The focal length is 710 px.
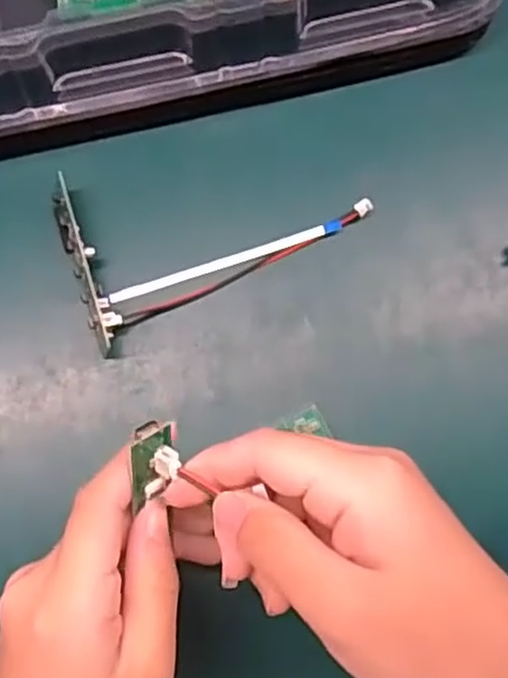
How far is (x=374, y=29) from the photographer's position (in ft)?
1.063

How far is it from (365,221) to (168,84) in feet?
0.359

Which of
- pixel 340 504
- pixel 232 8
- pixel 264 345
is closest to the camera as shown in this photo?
pixel 340 504

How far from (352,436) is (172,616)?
0.411 feet

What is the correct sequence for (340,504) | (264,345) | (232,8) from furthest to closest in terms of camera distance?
(264,345) → (232,8) → (340,504)

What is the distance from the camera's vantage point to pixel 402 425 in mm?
325

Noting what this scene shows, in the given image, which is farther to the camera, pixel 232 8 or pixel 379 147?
pixel 379 147

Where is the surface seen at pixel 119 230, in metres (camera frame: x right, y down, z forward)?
(-0.064, -0.052, 0.340)

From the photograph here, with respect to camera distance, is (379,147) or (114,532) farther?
(379,147)

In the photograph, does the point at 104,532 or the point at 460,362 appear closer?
the point at 104,532

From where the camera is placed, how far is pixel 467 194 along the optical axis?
0.342 metres

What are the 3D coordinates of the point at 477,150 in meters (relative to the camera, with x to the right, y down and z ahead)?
(0.106, -0.089, 0.345)

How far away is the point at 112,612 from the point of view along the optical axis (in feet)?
0.716

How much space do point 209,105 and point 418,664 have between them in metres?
0.256

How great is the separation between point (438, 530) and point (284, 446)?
51mm

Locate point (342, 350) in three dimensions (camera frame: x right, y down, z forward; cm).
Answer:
(4.0, 0.5, 32.7)

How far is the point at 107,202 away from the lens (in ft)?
1.132

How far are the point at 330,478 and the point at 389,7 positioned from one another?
0.217m

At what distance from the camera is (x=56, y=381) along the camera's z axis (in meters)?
0.322

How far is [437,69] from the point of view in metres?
0.349

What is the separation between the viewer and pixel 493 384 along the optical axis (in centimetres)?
32.6

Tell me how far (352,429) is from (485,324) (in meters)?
0.077

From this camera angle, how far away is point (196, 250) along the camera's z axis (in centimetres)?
33.8
